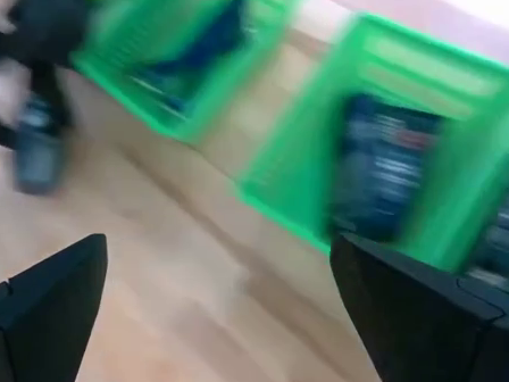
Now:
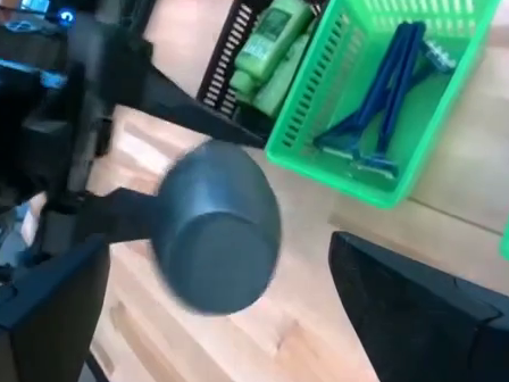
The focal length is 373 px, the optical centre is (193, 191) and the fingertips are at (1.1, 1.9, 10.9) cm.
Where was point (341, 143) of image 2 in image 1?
[151, 77]
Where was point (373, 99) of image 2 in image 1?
[187, 49]
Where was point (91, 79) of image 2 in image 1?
out of view
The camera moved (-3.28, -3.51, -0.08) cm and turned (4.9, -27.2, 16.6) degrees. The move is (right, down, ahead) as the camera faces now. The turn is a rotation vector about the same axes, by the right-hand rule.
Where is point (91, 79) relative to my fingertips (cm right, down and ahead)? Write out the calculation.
In image 1: out of view, so can't triangulate
Depth ~ 16.7 cm
Right of the camera = (x - centre x) * depth / focal length = (91 - 193) * 16.7 / 373 = -4.6 cm
Down from the camera = (y - centre y) * depth / focal length = (79 - 191) * 16.7 / 373 = -5.0 cm
From the fingertips = (right, down, depth) - fingertips = (-4.6, -5.0, 16.7) - (1.1, 1.9, 10.9) = (-5.7, -6.9, 5.8) cm
Between the fingers? no
